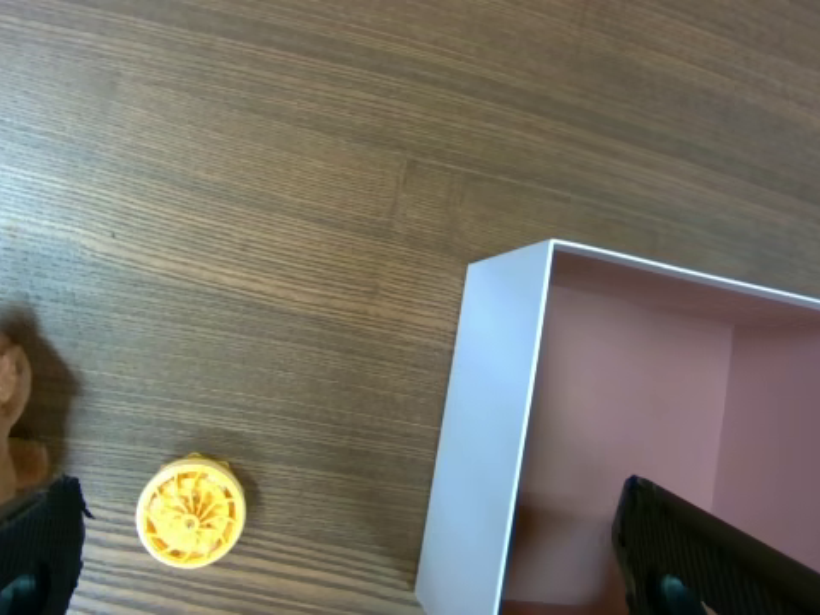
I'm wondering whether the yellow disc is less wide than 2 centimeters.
no
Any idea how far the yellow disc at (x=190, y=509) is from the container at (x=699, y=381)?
about 31.5 centimeters
